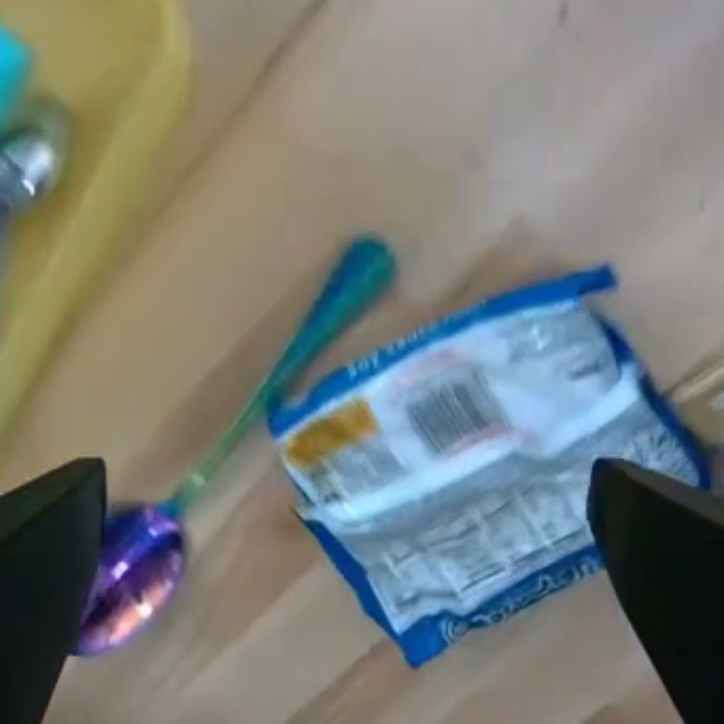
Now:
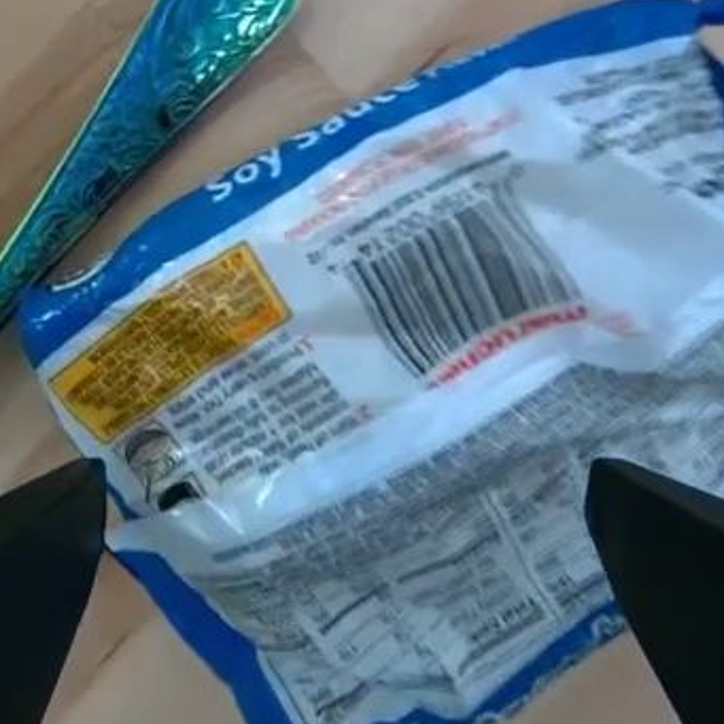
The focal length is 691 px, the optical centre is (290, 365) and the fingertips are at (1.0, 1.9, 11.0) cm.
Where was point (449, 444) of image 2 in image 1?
[448, 485]
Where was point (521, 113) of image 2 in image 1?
[482, 342]
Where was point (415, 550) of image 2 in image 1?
[436, 531]
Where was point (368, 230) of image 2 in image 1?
[413, 391]
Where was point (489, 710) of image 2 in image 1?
[480, 614]
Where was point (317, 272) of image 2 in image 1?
[391, 409]
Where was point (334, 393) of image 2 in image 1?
[397, 460]
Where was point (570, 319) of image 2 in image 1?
[507, 432]
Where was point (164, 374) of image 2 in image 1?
[326, 446]
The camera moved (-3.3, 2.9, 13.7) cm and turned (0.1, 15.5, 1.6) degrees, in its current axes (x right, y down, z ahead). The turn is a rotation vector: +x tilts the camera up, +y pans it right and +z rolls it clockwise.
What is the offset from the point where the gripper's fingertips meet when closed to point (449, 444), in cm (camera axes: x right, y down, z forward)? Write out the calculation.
In image 1: (448, 485)
Lens distortion: small
Corrected for the turn = (448, 485) rotated by (-0.1, -15.5, -1.6) degrees = (262, 481)
Disparity in x = 262 - 449 = -187 px
Pixels from centre = 262 - 290 = -28 px
Depth = (focal length · move right - pixels from centre · move ahead) / disparity = (691 · (-3.3) - (-28) · 13.7) / (-187) = (-2280.3 - (-383.6)) / (-187) = -1896.7 / (-187) = 10.1 cm
Right of the camera = (x - centre x) · depth / focal length = (449 - 290) · 10.1 / 691 = 2.3 cm
Down from the camera = (y - centre y) · depth / focal length = (444 - 365) · 10.1 / 691 = 1.2 cm
Offset = (right, down, depth) - fingertips = (2.3, 1.2, 10.1) - (1.0, 1.9, 11.0) = (1.3, -0.7, -0.9) cm
Between the fingers? yes
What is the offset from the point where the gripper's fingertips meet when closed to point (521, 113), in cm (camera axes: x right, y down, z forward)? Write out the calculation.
In image 1: (482, 342)
Lens distortion: small
Corrected for the turn = (482, 342) rotated by (-0.1, -15.5, -1.6) degrees = (290, 341)
Disparity in x = 290 - 521 = -231 px
Pixels from centre = 290 - 290 = 0 px
Depth = (focal length · move right - pixels from centre · move ahead) / disparity = (691 · (-3.3) - 0 · 13.7) / (-231) = (-2280.3 - 0) / (-231) = -2280.3 / (-231) = 9.9 cm
Right of the camera = (x - centre x) · depth / focal length = (521 - 290) · 9.9 / 691 = 3.3 cm
Down from the camera = (y - centre y) · depth / focal length = (113 - 365) · 9.9 / 691 = -3.6 cm
Offset = (right, down, depth) - fingertips = (3.3, -3.6, 9.9) - (1.0, 1.9, 11.0) = (2.3, -5.5, -1.1) cm
Between the fingers? no
